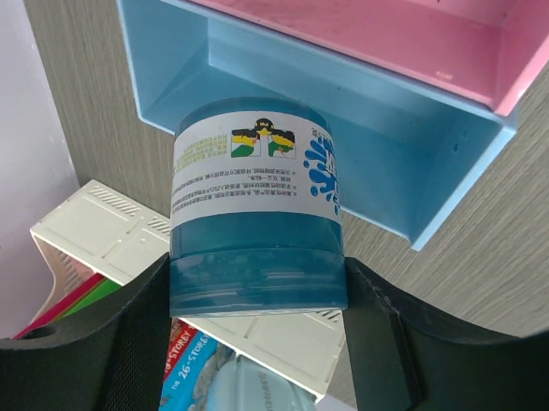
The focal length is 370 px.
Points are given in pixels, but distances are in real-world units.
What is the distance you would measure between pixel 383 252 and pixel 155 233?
0.23 m

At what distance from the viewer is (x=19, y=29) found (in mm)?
299

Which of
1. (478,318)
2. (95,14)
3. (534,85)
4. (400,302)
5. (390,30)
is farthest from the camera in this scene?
(478,318)

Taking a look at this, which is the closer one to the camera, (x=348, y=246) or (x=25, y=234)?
(x=348, y=246)

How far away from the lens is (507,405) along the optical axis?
0.05 metres

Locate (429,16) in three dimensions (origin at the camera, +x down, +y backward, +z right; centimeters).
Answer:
(-8.6, -16.6, 7.0)

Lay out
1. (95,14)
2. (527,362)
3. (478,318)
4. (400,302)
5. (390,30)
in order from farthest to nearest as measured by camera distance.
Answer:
(478,318), (95,14), (390,30), (400,302), (527,362)

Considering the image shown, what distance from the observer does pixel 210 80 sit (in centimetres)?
23.6

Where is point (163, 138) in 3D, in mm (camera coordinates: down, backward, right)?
(-59, -322, -98)

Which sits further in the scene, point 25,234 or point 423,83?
point 25,234

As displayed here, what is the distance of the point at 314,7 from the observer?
0.504 feet

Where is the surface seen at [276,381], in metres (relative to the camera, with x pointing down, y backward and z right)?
(0.151, -0.311, 0.002)

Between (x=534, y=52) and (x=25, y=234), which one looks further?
(x=25, y=234)

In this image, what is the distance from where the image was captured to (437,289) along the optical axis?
29.4cm

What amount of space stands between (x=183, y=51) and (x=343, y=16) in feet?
0.34

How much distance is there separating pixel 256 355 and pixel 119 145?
9.33 inches

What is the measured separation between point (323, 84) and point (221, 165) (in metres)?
0.13

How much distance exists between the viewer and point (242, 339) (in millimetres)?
326

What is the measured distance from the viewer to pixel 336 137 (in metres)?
0.21

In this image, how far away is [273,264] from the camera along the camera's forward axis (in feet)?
0.35

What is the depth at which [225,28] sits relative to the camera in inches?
8.86

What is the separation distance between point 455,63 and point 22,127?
36.6 cm

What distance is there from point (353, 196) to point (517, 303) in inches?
6.93
